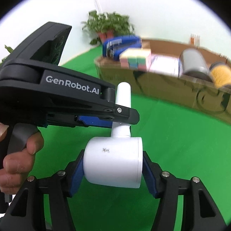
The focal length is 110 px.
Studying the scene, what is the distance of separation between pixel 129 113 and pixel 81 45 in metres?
0.996

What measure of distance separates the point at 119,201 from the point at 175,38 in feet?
3.602

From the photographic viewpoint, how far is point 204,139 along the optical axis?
0.472 feet

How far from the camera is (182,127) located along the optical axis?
0.572 feet

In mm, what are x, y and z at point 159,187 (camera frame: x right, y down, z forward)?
(32, 50, 61)

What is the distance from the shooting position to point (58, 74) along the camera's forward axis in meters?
0.056

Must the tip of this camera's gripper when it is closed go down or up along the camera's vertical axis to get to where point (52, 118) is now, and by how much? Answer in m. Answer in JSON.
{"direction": "up", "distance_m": 0.042}

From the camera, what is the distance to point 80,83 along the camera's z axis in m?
0.066

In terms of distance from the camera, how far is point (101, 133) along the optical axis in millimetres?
204

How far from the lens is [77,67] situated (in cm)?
53.0

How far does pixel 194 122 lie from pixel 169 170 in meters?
0.108

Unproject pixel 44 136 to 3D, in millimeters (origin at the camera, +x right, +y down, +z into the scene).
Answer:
(-182, 52, 233)

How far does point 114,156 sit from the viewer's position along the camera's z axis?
0.091 metres

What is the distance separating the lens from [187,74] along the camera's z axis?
16.3 centimetres

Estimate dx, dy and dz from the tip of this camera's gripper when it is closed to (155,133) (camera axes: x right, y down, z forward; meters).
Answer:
(0.071, -0.013, 0.052)

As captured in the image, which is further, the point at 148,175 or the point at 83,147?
the point at 83,147

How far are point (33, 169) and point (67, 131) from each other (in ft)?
0.412

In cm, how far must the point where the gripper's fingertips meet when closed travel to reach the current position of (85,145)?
8.6

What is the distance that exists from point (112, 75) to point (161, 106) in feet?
0.444

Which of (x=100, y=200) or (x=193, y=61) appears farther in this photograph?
(x=193, y=61)

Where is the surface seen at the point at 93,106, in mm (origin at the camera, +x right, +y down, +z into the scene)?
(-15, -6, 77)

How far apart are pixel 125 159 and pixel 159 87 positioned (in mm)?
174

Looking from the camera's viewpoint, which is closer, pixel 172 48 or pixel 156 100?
pixel 156 100

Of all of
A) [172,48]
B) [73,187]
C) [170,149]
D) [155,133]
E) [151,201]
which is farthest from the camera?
[172,48]

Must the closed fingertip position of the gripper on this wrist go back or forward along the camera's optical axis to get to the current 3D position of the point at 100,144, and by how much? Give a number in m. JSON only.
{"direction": "back", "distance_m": 0.026}

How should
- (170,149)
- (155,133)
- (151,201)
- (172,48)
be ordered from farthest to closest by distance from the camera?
(172,48) > (155,133) > (170,149) > (151,201)

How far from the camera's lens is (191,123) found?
0.570ft
